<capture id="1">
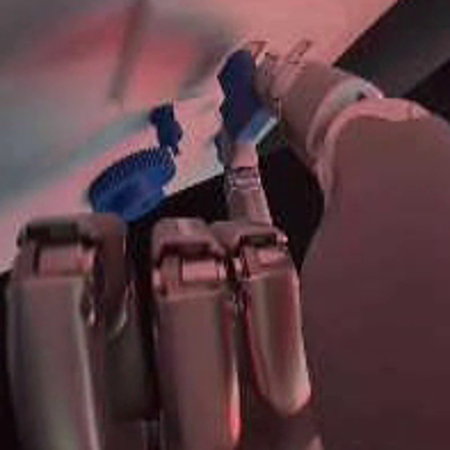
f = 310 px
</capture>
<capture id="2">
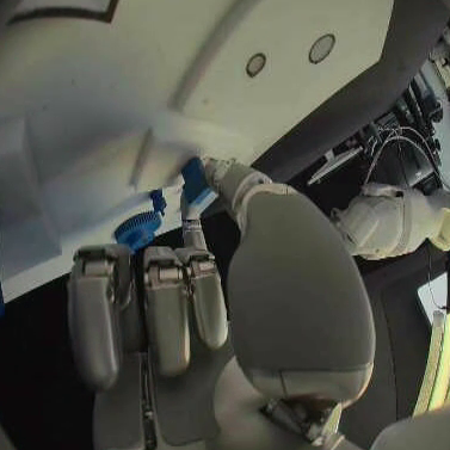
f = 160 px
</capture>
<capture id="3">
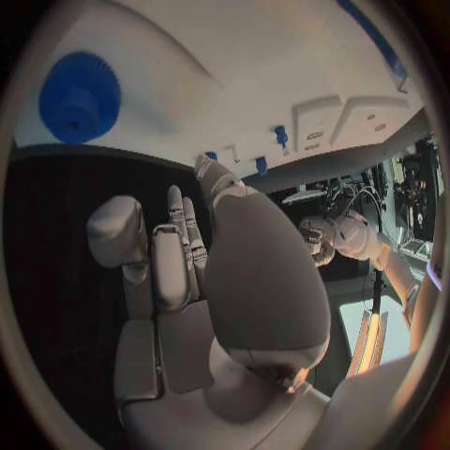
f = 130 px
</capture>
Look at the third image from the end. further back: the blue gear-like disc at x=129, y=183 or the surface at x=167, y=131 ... the blue gear-like disc at x=129, y=183
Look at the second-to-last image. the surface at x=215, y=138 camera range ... 119 millimetres
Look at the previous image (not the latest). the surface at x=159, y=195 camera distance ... 150 millimetres
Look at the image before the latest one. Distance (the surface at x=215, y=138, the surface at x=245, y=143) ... 45 millimetres
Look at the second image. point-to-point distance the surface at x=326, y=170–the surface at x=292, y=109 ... 1504 millimetres
